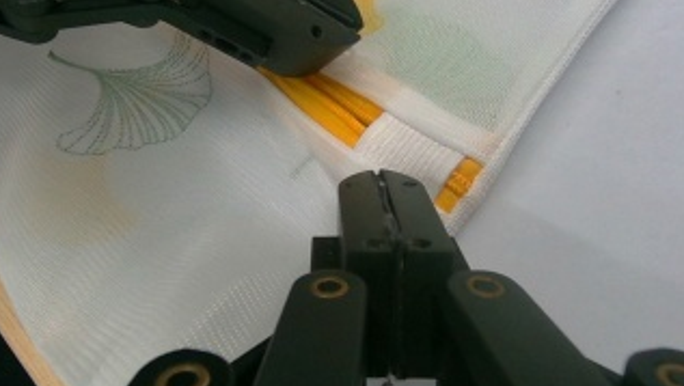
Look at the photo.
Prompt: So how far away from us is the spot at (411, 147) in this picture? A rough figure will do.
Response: 110 millimeters

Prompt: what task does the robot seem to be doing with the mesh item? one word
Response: unzipping

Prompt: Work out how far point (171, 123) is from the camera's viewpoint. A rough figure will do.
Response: 135 millimeters

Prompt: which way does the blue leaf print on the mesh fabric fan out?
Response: The leaf print outlined on the mesh is green, not blue, and it fans out toward the lower right.

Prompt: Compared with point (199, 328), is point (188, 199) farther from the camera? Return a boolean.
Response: true

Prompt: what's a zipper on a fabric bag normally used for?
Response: opening and closing it

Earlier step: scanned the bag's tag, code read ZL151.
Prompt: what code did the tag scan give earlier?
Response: ZL151

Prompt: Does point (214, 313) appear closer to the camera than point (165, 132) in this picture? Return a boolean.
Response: true

